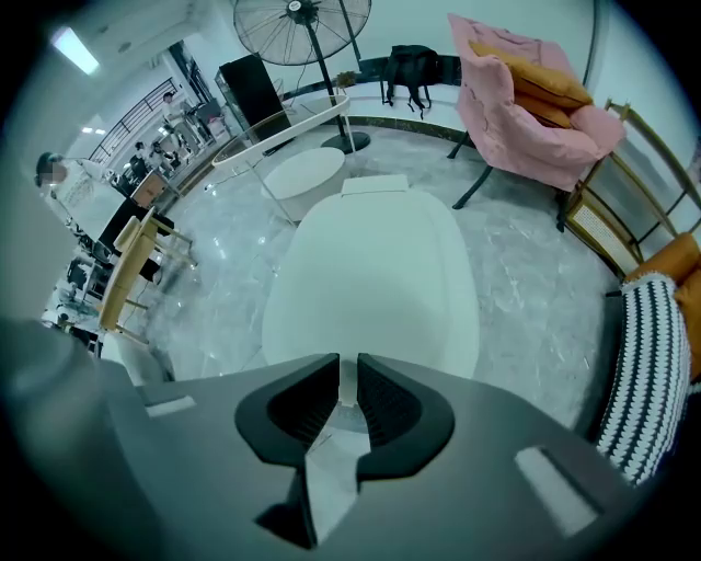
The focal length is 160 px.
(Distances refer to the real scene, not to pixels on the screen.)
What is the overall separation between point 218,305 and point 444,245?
0.980 m

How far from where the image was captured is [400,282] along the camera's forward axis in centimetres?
14.4

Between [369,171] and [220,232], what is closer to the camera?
[369,171]

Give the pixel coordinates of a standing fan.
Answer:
(301, 16)

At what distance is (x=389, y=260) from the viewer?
152 millimetres

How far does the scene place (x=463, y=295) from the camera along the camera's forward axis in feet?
0.438

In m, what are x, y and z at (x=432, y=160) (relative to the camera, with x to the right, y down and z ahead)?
(0.509, -0.703, 0.851)

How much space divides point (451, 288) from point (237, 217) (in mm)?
1351

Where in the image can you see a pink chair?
(491, 107)

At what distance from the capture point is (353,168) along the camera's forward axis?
3.138 feet

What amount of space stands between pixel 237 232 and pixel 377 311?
1.147 metres

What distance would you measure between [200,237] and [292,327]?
1.553 m

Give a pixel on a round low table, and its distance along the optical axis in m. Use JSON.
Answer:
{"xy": [297, 165], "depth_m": 0.768}

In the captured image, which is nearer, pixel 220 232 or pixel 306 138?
pixel 220 232

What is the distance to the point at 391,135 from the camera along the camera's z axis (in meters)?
1.105

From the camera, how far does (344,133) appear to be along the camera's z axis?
110.3cm

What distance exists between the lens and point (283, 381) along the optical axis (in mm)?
61

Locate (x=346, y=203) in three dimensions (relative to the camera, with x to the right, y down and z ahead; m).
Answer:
(-0.005, -0.092, 0.206)

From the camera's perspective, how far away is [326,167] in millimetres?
672

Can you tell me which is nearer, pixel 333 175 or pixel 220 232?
pixel 333 175
